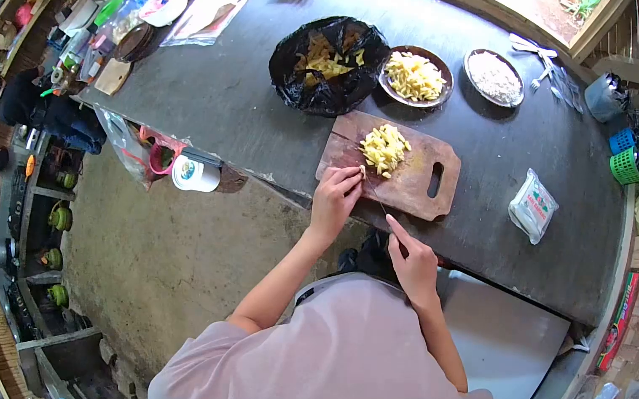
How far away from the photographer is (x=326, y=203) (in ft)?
1.542

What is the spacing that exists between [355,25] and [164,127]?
1.923ft

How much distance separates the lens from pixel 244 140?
0.589 meters

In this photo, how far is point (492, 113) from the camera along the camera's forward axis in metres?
0.512

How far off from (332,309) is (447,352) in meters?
0.235

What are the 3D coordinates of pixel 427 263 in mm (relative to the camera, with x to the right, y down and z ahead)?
(189, 109, 413)

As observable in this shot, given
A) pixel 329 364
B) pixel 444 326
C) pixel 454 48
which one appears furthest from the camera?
pixel 454 48

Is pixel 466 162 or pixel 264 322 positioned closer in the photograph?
pixel 264 322

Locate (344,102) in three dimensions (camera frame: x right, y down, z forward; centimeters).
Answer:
(5.4, -21.3, 53.6)

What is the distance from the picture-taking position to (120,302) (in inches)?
62.85

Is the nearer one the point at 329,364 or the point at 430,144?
the point at 329,364

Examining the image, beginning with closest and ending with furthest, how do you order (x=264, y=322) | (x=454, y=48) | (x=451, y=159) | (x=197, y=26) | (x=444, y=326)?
(x=444, y=326) < (x=264, y=322) < (x=451, y=159) < (x=454, y=48) < (x=197, y=26)

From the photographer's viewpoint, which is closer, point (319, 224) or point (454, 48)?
point (319, 224)

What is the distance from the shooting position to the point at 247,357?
0.245 metres

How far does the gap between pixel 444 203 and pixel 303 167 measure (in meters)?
0.316

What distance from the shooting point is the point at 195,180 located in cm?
140.7

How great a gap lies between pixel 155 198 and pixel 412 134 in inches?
71.31

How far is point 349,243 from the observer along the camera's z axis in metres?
1.386

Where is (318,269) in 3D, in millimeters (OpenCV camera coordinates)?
(-7, 392, 1419)

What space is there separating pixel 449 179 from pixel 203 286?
1610mm

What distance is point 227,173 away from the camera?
1570 mm

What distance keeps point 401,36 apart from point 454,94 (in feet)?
0.724

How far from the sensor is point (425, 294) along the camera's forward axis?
0.401 meters
